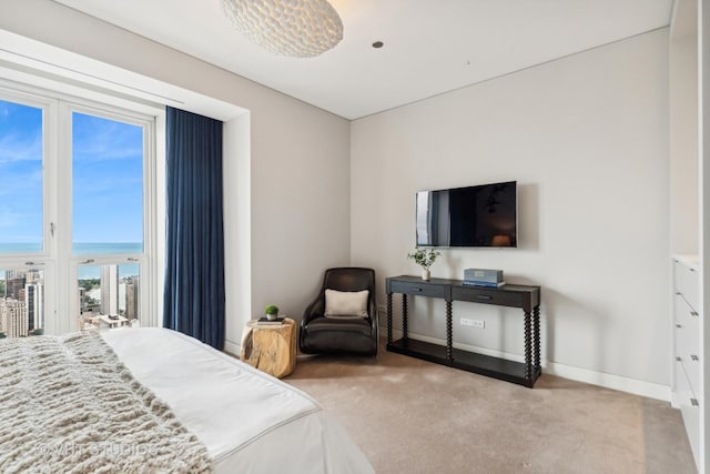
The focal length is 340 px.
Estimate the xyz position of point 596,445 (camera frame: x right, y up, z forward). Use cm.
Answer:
(139, -120, 198)

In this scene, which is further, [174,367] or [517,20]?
[517,20]

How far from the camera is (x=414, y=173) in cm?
388

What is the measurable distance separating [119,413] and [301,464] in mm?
578

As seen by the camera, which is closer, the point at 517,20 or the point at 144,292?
the point at 517,20

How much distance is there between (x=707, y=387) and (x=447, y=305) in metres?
1.97

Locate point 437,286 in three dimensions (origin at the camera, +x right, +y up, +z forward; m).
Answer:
(0.78, -0.47, 3.23)

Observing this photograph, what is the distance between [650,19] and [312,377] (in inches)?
146

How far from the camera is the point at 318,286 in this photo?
405 cm

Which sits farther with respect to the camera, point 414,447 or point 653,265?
point 653,265

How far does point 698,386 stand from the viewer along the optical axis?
1652 millimetres

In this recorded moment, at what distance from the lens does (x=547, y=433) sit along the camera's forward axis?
210 cm

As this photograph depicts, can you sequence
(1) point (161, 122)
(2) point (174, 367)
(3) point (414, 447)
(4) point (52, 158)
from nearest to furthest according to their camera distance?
(2) point (174, 367), (3) point (414, 447), (4) point (52, 158), (1) point (161, 122)

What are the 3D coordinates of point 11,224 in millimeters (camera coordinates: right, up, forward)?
(-2705, 96, 2707)

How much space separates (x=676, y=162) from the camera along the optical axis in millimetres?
2342

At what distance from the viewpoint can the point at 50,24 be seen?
222 centimetres

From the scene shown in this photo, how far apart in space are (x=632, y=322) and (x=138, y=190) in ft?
14.9

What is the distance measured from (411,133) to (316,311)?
2230 millimetres

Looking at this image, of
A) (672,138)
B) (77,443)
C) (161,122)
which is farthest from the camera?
(161,122)

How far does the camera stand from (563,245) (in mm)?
2938

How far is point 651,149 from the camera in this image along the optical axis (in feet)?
8.38

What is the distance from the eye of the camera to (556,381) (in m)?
2.85

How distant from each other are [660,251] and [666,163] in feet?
2.10
